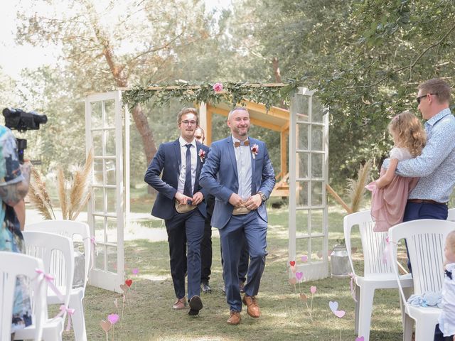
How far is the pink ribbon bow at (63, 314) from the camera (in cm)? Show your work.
Opposite edges: (74, 309), (65, 330)
Real span ~ 11.9 cm
Span in pixels = sqrt((74 - 65)**2 + (330 - 309)**2) = 23 px
Focal length ~ 650 px
Distance from the camera = focal length * real span / span in pixels = 650 * 11.9 / 23 = 336.3 cm
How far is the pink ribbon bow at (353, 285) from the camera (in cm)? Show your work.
Opposite edges: (351, 272), (353, 300)
Real span ~ 21.6 cm
Span in pixels = sqrt((353 - 351)**2 + (300 - 272)**2) = 28 px
Distance from the camera = focal length * real span / span in pixels = 650 * 21.6 / 28 = 501.4 cm
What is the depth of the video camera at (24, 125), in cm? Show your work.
Opposite edges: (22, 109), (22, 162)
Real span ~ 25.3 cm
Span in pixels = 162 - 109 = 53 px
Distance from the camera = focal length * real span / span in pixels = 650 * 25.3 / 53 = 310.3 cm
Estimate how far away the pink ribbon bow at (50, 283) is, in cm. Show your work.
Opposite edges: (37, 269), (63, 300)
Real span ~ 17.9 cm
Span in pixels = sqrt((63 - 37)**2 + (300 - 269)**2) = 40 px
Distance from the camera = focal length * real span / span in pixels = 650 * 17.9 / 40 = 290.9 cm
